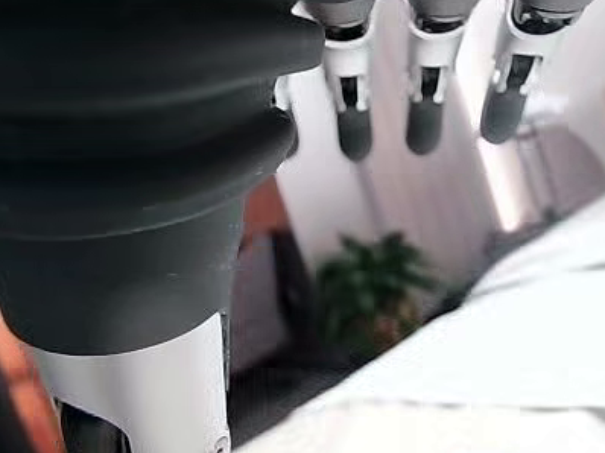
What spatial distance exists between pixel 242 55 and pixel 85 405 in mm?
52

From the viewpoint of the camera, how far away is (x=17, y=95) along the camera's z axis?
5.0cm

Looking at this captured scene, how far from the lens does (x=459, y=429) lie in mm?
416

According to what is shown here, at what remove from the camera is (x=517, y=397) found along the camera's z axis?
42.6 cm

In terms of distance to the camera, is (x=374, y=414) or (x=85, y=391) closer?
(x=85, y=391)

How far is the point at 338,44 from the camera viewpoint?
13.8 cm

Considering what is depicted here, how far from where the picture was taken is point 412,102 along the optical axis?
167mm

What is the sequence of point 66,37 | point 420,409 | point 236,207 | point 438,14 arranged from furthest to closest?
1. point 420,409
2. point 438,14
3. point 236,207
4. point 66,37

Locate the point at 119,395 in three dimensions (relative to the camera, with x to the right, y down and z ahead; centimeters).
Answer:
(-2.5, 2.4, 6.8)

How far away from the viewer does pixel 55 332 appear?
2.55 inches

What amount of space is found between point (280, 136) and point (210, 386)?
40 mm

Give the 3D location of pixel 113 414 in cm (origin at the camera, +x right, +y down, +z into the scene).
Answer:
(-2.7, 2.7, 6.9)

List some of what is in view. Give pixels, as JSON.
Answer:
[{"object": "plant", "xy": [365, 294]}]

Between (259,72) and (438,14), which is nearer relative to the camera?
(259,72)

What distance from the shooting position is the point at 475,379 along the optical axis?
511mm

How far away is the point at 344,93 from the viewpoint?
158 millimetres
